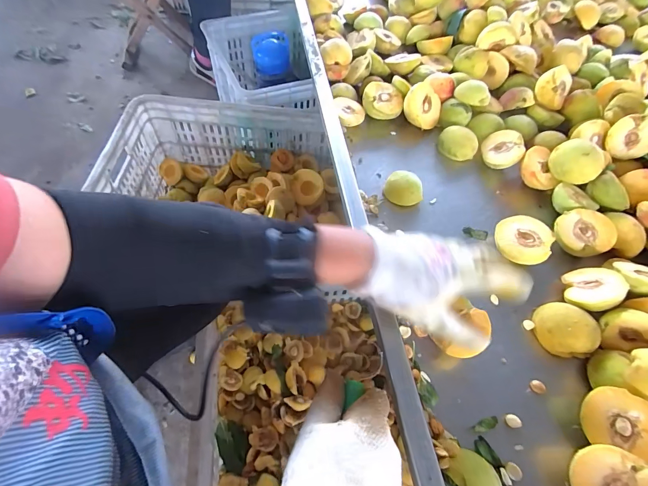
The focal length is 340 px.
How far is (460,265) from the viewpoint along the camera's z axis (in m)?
0.31

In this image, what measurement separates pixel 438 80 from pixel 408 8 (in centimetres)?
26.8

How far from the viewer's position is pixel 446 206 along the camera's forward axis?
1.617 feet

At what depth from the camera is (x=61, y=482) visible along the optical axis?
19.2cm

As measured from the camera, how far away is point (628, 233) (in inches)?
17.76

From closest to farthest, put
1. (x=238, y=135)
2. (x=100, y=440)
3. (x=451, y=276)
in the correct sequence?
(x=100, y=440) < (x=451, y=276) < (x=238, y=135)

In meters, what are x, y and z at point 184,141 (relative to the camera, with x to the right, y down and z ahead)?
(-0.351, -0.256, 0.855)

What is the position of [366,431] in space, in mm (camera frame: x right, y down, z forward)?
(30, 135, 244)

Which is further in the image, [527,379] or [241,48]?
[241,48]

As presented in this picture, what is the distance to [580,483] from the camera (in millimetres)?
306

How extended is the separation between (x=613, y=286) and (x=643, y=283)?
35 millimetres

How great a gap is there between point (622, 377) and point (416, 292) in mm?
249

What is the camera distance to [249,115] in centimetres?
77.8

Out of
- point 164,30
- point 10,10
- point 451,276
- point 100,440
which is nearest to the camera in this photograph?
point 100,440

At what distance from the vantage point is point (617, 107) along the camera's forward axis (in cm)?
55.4

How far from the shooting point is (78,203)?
259 mm

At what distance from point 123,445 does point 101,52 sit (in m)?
1.57

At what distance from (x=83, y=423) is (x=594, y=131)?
719 millimetres

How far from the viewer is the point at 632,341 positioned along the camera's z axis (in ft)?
1.24

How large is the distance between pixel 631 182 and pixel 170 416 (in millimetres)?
898

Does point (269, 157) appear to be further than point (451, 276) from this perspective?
Yes

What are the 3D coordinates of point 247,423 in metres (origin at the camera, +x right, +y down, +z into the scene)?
(-0.116, 0.275, 0.519)
